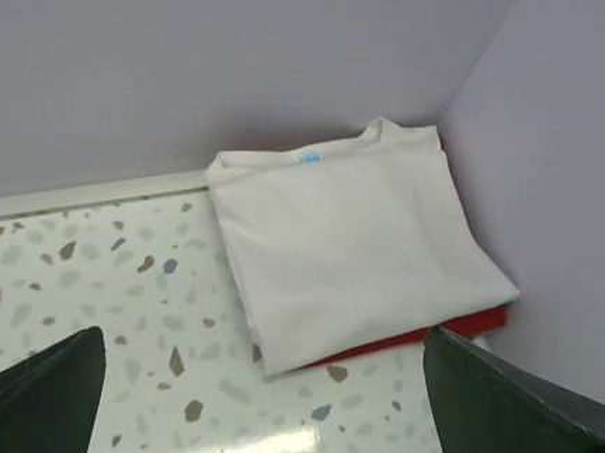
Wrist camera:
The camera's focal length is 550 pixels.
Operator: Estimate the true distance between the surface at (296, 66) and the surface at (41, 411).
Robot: About 0.420 metres, straight-line.
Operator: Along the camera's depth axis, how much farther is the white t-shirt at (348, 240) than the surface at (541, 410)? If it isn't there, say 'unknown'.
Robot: Around 0.407 metres deeper.
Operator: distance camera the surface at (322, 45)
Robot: I'd estimate 0.469 metres.
